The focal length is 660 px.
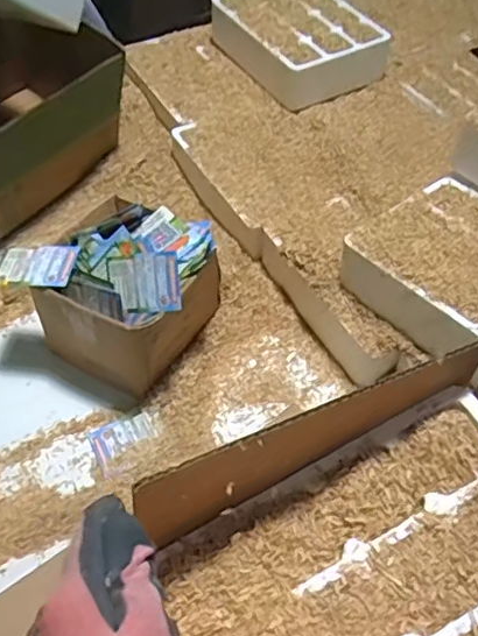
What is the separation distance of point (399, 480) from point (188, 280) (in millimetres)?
359

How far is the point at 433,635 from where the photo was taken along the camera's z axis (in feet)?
1.17

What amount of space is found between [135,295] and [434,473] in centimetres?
37.2

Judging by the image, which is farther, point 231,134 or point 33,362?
point 231,134

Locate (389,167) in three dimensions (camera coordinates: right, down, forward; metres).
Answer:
(0.201, -0.201, 0.883)

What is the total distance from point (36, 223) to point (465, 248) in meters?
0.58

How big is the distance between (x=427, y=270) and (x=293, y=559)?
1.272 feet

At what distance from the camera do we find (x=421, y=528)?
38.6cm

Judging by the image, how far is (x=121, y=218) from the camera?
2.408 ft

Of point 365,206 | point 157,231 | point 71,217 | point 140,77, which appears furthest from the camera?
point 140,77

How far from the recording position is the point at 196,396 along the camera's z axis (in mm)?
744

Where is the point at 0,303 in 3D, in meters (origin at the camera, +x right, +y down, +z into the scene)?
(-0.301, -0.018, 0.833)

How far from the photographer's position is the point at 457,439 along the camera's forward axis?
1.351 feet

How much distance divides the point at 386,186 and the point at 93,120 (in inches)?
15.80

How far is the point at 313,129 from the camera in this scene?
95.7cm

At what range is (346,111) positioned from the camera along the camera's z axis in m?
0.99

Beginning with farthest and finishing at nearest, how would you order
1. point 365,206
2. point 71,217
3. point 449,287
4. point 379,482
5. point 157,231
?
point 71,217
point 365,206
point 157,231
point 449,287
point 379,482

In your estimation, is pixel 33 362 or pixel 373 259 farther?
pixel 33 362

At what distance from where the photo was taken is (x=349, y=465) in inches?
16.31

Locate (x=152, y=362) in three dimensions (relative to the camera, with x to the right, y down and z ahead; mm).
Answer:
(-92, 48, 698)

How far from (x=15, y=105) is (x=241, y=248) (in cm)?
43.4

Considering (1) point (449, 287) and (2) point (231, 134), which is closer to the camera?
(1) point (449, 287)

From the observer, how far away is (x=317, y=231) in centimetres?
83.0
